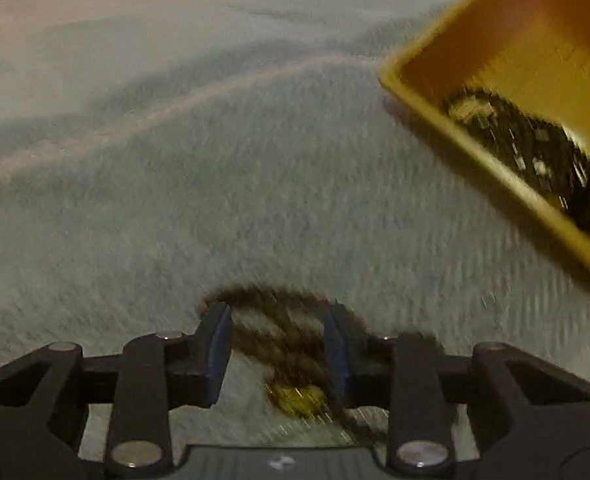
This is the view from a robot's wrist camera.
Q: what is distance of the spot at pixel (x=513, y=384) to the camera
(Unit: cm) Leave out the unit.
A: 7.9
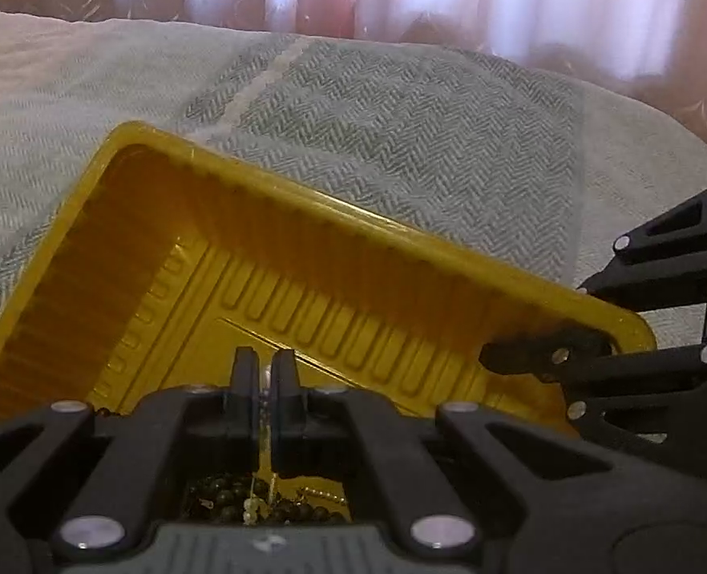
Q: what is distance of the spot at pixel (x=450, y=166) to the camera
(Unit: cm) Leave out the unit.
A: 50.9
